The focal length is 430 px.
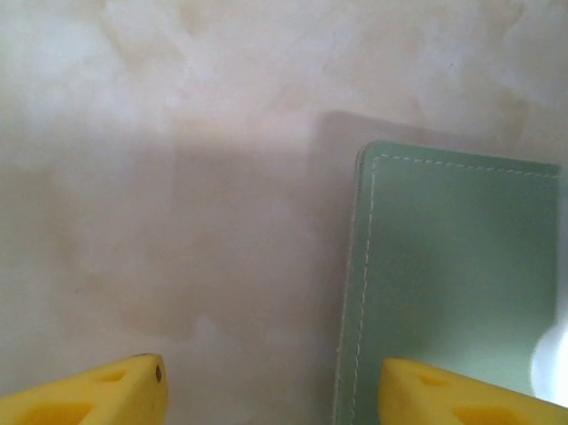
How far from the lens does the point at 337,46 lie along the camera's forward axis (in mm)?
110

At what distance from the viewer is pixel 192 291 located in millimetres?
104

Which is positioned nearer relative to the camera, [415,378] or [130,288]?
[415,378]

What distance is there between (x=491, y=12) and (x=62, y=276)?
129 mm

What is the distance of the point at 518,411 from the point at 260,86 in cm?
8.5

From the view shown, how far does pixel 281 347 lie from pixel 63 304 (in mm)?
53

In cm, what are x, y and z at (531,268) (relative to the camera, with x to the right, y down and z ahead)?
(6.5, 1.5, 11.5)

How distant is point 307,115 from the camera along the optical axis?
10.9 centimetres

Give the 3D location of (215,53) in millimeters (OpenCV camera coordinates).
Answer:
(-17, -39, 105)

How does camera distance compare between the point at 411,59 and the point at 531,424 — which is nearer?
the point at 531,424

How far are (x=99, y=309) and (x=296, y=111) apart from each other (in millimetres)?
67

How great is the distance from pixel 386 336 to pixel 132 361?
2.25 inches

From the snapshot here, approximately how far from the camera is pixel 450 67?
0.378 feet

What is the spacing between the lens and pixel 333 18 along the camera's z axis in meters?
0.110

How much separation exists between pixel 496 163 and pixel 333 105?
0.044 metres

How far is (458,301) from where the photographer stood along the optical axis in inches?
4.22

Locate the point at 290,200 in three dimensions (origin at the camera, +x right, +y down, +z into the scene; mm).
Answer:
(2, -3, 108)

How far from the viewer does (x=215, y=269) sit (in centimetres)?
10.5

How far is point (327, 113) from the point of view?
0.110m

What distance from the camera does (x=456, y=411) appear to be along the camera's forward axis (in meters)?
0.069
